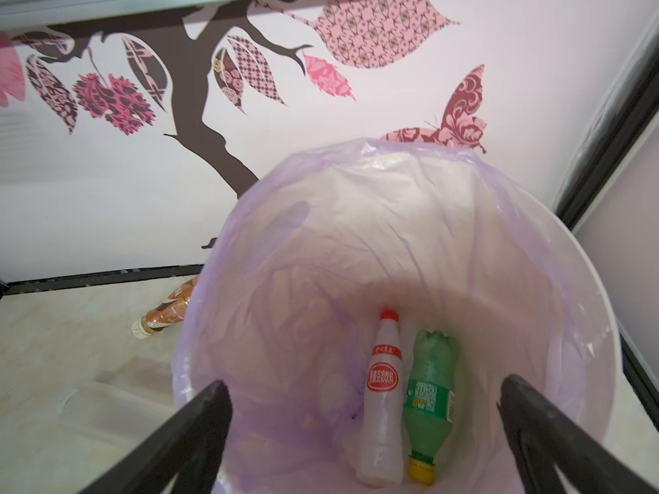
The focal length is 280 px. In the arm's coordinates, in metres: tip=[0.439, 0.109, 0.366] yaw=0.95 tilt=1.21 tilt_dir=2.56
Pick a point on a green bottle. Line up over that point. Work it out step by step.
Green bottle: pixel (430, 385)
Spot straight below the gripper: (387, 471)
Error right in the image ≈ 0.060 m
Error up in the image ≈ 0.078 m
Image right, in the arm's axes = (cos(yaw), sin(yaw)) = (cos(0.95), sin(0.95)) = (0.582, 0.813)
Image up, in the arm's axes = (-sin(yaw), cos(yaw)) = (-0.813, 0.582)
Move = error right × image right + error up × image up = 0.060 × (0.582, 0.813) + 0.078 × (-0.813, 0.582) = (-0.028, 0.094) m
Goal = tip + move = (0.439, 0.109) + (-0.028, 0.094) = (0.411, 0.203) m
Distance to move = √((-0.028)² + 0.094²) = 0.098 m
Lined up already (within 0.02 m)? 0.098 ≥ 0.02, so no
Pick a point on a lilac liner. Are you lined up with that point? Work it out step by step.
Lilac liner: pixel (407, 237)
Spot straight below the gripper: (387, 471)
Error right in the image ≈ 0.042 m
Error up in the image ≈ 0.200 m
Image right, in the arm's axes = (cos(yaw), sin(yaw)) = (cos(0.95), sin(0.95)) = (0.582, 0.813)
Image up, in the arm's axes = (-sin(yaw), cos(yaw)) = (-0.813, 0.582)
Move = error right × image right + error up × image up = 0.042 × (0.582, 0.813) + 0.200 × (-0.813, 0.582) = (-0.138, 0.151) m
Goal = tip + move = (0.439, 0.109) + (-0.138, 0.151) = (0.301, 0.260) m
Distance to move = √((-0.138)² + 0.151²) = 0.205 m
Lined up (within 0.02 m)? 0.205 ≥ 0.02, so no
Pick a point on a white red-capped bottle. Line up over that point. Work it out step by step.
White red-capped bottle: pixel (382, 385)
Spot straight below the gripper: (387, 471)
Error right in the image ≈ -0.001 m
Error up in the image ≈ 0.082 m
Image right, in the arm's axes = (cos(yaw), sin(yaw)) = (cos(0.95), sin(0.95)) = (0.582, 0.813)
Image up, in the arm's axes = (-sin(yaw), cos(yaw)) = (-0.813, 0.582)
Move = error right × image right + error up × image up = -0.001 × (0.582, 0.813) + 0.082 × (-0.813, 0.582) = (-0.067, 0.047) m
Goal = tip + move = (0.439, 0.109) + (-0.067, 0.047) = (0.372, 0.156) m
Distance to move = √((-0.067)² + 0.047²) = 0.082 m
Lined up already (within 0.02 m)? 0.082 ≥ 0.02, so no
